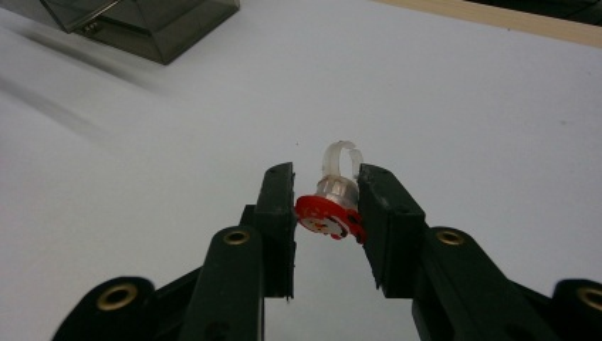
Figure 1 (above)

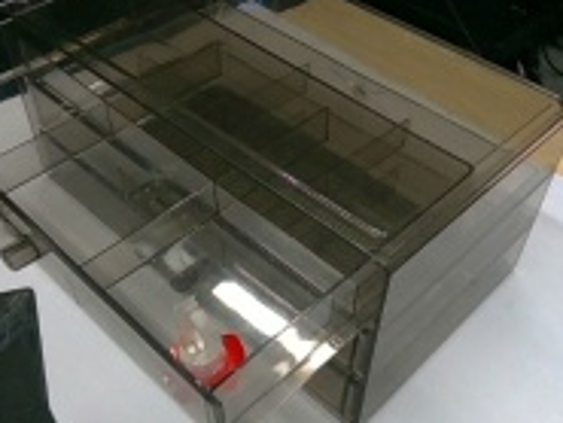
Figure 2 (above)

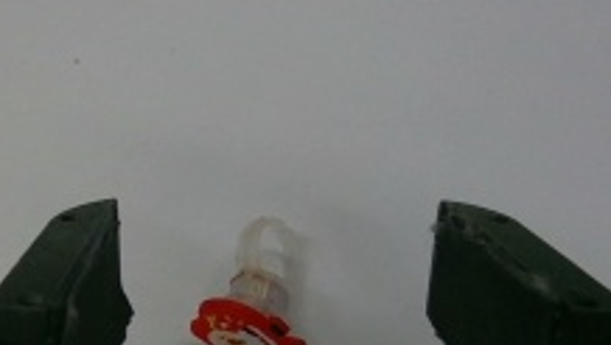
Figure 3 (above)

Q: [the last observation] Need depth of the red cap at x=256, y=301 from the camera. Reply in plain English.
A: It's about 130mm away.
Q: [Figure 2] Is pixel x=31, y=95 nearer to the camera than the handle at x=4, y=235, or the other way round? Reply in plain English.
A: The handle at x=4, y=235 is closer to the camera.
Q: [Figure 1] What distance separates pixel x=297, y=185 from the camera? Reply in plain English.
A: The camera is 220mm from pixel x=297, y=185.
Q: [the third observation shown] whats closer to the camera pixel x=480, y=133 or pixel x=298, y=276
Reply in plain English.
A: Pixel x=298, y=276 is nearer the lens.
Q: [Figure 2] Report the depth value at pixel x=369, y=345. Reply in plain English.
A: Around 230mm.
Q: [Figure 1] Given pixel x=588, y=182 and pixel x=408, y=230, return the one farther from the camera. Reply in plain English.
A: Pixel x=588, y=182 is deeper.
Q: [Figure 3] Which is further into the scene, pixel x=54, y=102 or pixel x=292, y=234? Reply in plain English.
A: Pixel x=54, y=102 is the farther one.
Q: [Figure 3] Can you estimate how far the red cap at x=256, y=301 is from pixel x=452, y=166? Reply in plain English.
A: Around 73mm.
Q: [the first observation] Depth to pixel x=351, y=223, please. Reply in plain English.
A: Close to 88mm.
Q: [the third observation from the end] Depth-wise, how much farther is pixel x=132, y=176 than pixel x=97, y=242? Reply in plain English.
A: Close to 32mm.
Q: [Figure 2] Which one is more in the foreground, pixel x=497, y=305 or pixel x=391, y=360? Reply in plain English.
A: Pixel x=391, y=360 is closer.
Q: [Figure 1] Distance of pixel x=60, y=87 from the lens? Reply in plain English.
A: I'd say 307mm.
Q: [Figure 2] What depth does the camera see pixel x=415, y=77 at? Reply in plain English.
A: Somewhere near 313mm.
